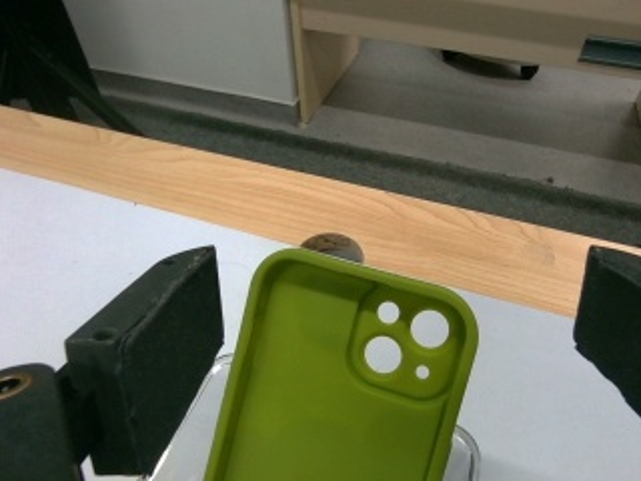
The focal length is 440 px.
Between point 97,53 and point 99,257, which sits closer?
point 99,257

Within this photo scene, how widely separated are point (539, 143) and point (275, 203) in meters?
1.341

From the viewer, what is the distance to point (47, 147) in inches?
16.93

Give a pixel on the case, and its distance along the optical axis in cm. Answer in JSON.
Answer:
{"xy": [337, 381], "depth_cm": 14.7}

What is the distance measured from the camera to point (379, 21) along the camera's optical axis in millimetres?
1189

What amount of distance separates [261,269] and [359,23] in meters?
1.248

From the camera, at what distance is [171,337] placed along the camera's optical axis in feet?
0.262

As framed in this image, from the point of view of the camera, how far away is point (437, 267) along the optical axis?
11.97 inches

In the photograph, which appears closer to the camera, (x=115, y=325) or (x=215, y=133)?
(x=115, y=325)

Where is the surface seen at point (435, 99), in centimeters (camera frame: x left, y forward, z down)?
(-44.2, 162.6, -54.0)

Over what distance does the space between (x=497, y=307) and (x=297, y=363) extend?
0.156 meters

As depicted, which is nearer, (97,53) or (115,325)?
(115,325)

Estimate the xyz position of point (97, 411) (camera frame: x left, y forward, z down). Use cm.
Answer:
(3.3, 6.8, 2.6)

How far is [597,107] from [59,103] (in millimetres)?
1869

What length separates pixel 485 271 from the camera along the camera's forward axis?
0.299 m

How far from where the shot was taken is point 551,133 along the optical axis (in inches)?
56.98

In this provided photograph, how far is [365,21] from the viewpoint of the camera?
1.206 m

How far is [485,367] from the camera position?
0.230 m
